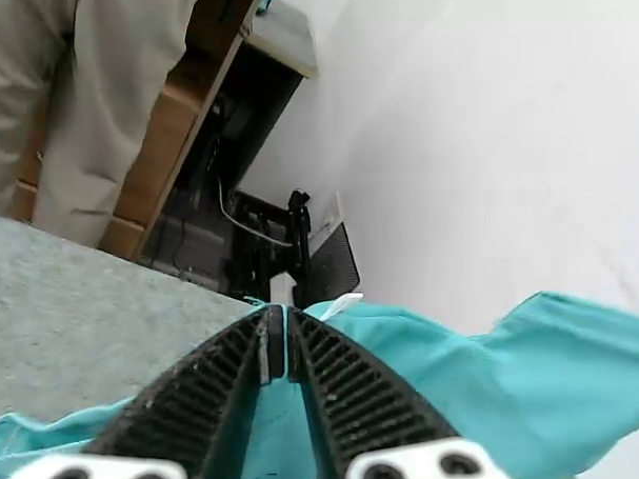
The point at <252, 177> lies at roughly 1.408 m from the camera.
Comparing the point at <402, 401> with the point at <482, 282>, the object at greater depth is the point at <482, 282>.
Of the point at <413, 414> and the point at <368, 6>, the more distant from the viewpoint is the point at <368, 6>.
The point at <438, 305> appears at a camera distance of 0.868 m.
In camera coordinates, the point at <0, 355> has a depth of 0.417 m.
